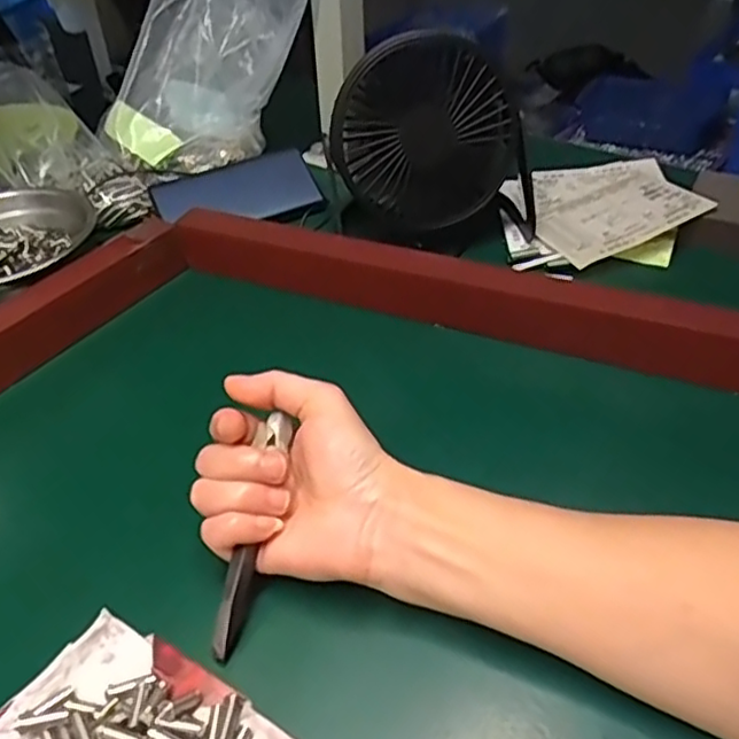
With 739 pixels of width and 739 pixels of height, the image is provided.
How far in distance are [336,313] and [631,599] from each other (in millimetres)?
288

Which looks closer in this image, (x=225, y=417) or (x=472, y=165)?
(x=225, y=417)

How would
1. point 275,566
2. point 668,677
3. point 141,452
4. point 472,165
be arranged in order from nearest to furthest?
point 668,677 → point 275,566 → point 472,165 → point 141,452

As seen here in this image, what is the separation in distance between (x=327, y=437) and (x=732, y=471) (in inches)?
10.32

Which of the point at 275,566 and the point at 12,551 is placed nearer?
the point at 275,566

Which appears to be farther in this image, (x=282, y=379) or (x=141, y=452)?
(x=141, y=452)

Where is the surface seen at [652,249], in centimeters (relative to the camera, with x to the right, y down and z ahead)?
(20.0, -8.5, 51.2)

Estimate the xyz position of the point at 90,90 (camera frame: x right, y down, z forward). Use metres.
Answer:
(-0.312, -0.312, 0.807)

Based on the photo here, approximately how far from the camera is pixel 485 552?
0.958ft

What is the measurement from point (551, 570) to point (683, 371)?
18.7 cm

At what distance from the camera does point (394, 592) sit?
0.31 meters

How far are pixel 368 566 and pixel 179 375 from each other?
29.5 cm

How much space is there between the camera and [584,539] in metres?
0.29

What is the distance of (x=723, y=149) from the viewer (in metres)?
1.64

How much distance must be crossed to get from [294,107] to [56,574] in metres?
0.42

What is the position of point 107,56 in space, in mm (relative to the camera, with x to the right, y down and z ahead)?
(-272, -324, 747)

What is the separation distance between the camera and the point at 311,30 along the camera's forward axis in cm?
56.7

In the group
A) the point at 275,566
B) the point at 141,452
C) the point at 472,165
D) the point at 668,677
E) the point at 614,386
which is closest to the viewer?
the point at 668,677

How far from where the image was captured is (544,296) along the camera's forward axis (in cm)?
42.4

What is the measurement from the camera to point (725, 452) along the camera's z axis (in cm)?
42.9

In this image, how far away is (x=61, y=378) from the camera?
54.8cm

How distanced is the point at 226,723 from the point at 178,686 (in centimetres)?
2.8

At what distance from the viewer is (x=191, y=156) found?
1.944ft
